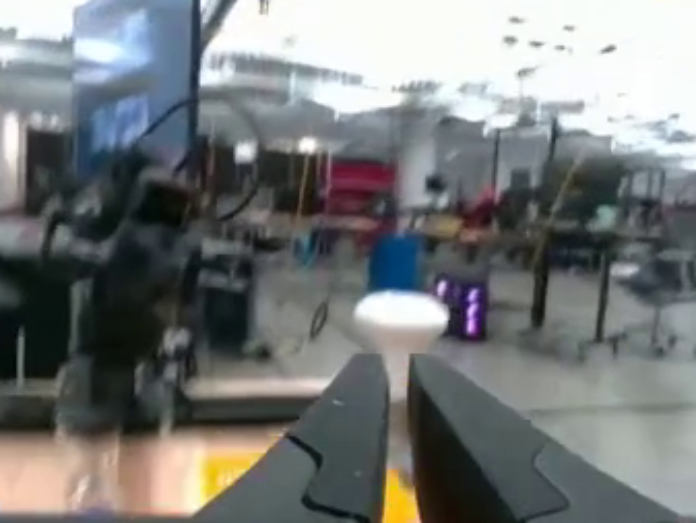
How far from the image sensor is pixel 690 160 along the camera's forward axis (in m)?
5.511

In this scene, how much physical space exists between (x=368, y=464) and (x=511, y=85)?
5551 mm

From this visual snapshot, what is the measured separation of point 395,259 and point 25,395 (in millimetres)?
4572

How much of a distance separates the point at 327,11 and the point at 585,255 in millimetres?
2835

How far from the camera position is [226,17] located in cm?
493.8

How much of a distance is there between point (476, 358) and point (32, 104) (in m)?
3.365

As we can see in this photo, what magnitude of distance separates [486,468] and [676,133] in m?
6.094

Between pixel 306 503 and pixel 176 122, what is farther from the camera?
pixel 176 122

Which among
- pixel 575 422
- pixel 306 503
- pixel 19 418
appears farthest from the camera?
pixel 575 422

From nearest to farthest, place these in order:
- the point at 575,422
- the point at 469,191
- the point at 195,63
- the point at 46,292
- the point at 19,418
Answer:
1. the point at 19,418
2. the point at 195,63
3. the point at 46,292
4. the point at 575,422
5. the point at 469,191

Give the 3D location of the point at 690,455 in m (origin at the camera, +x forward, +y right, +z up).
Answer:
(3.211, 1.631, -0.926)

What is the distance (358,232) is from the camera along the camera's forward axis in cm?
537.7

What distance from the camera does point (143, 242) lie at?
0.560 meters

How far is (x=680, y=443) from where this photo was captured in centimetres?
338.1

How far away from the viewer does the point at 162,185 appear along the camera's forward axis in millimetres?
599

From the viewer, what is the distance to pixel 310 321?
4.516m

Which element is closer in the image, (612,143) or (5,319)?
(5,319)

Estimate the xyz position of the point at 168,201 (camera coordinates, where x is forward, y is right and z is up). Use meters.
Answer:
(0.604, -0.163, 0.054)

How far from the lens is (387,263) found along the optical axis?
5299 mm

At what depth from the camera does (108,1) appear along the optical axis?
141.4 centimetres

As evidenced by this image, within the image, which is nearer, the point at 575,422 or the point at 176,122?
the point at 176,122

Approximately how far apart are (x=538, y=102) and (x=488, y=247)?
47.25 inches

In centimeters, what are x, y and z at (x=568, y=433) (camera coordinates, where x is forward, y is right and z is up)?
(338.6, 110.8, -86.3)
